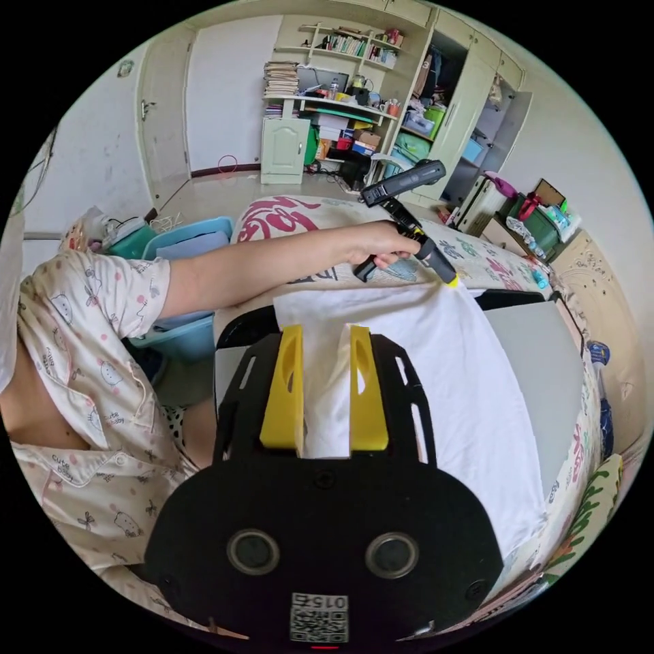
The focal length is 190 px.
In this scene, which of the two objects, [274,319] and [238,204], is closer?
[274,319]

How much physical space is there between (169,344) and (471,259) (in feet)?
3.706

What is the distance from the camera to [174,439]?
0.382 metres

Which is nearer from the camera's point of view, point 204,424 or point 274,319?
point 274,319

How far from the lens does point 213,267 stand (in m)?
0.244

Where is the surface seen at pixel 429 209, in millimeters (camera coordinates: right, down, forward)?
(1711, -1994, 2498)

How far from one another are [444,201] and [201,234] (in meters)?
3.487

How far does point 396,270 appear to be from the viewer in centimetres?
39.0

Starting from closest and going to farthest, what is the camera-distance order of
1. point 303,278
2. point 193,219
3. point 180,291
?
point 180,291, point 303,278, point 193,219

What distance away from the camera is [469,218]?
1.912 metres

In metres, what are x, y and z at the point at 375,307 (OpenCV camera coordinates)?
(0.082, -0.039, 0.307)

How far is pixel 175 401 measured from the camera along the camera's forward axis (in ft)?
2.256

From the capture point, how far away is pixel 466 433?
197 millimetres

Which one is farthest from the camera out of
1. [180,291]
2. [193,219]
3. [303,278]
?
[193,219]

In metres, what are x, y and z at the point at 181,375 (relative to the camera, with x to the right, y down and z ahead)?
(-0.683, 0.211, 0.745)

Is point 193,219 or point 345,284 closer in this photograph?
point 345,284

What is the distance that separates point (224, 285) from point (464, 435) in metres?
0.401

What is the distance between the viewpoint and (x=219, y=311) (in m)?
0.293

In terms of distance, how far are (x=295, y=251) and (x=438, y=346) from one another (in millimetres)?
284

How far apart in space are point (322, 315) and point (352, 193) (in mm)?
2604

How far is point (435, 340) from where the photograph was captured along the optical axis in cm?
30.6

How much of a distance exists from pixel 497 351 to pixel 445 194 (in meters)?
3.568

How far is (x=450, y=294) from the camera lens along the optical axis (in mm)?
370
